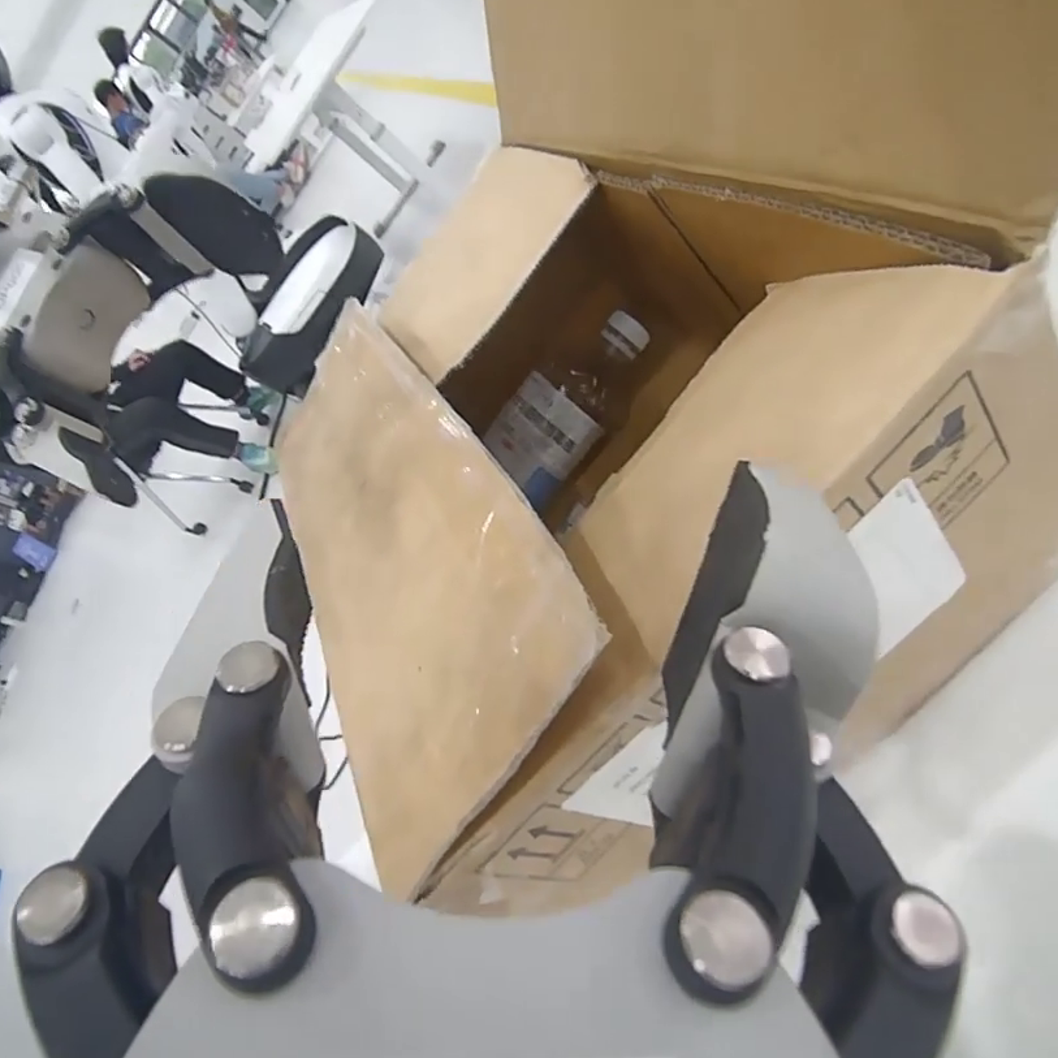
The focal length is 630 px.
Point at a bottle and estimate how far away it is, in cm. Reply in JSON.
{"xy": [564, 401], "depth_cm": 37.0}
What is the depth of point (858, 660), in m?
0.08
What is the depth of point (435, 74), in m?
3.04
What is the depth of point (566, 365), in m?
0.39
